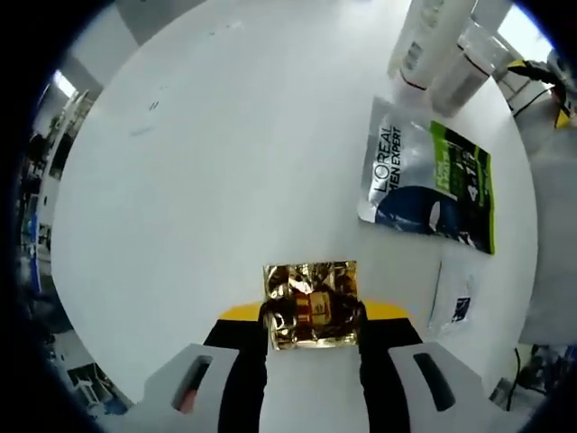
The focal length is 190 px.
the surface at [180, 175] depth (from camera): 140 mm
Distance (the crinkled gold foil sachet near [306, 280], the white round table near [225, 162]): 111 mm
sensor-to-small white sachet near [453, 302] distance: 119 mm
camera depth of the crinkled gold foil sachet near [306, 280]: 123 mm
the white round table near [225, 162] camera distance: 140 mm
